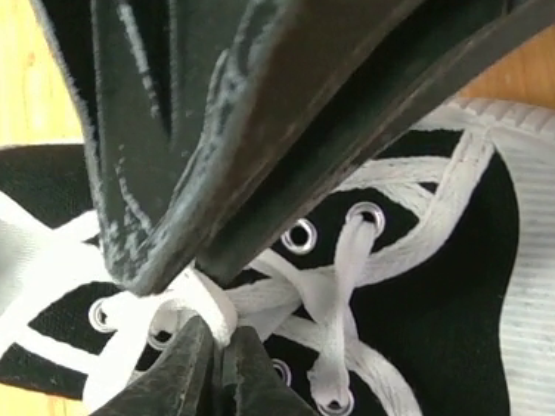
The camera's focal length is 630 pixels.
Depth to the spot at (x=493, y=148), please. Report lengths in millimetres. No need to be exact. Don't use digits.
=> one hundred thirty-nine millimetres
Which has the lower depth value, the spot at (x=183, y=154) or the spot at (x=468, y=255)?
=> the spot at (x=183, y=154)
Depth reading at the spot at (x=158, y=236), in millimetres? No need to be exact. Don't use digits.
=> ninety-four millimetres
